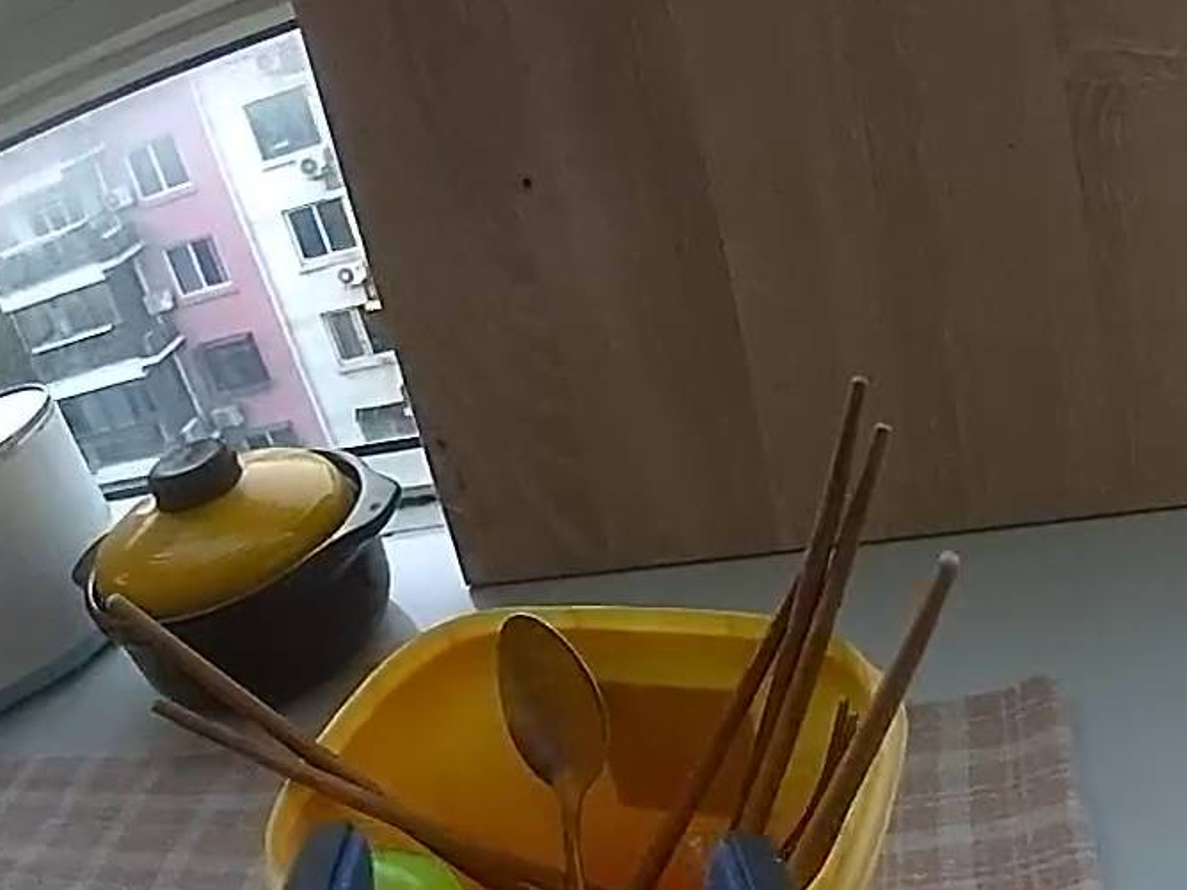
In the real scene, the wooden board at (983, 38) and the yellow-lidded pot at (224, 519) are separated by 42.9 cm, point to point.
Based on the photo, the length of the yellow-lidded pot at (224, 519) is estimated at 13.6 cm.
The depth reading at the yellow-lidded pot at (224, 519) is 53.9 cm.
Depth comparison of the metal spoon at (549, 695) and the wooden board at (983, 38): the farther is the wooden board.
